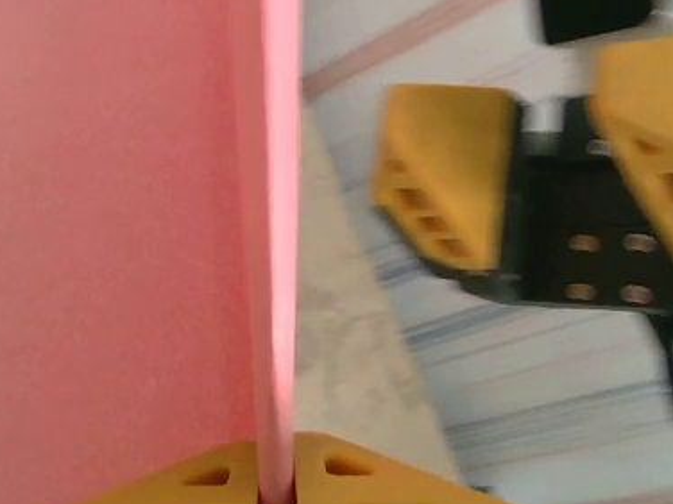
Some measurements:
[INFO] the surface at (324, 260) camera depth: 0.63 metres
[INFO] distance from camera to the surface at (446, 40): 0.69 metres
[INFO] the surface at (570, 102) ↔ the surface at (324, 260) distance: 0.41 metres
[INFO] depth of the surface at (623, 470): 0.72 metres
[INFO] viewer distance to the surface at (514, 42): 0.67 metres
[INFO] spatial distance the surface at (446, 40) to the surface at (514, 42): 0.06 metres
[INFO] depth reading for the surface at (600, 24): 0.23 metres
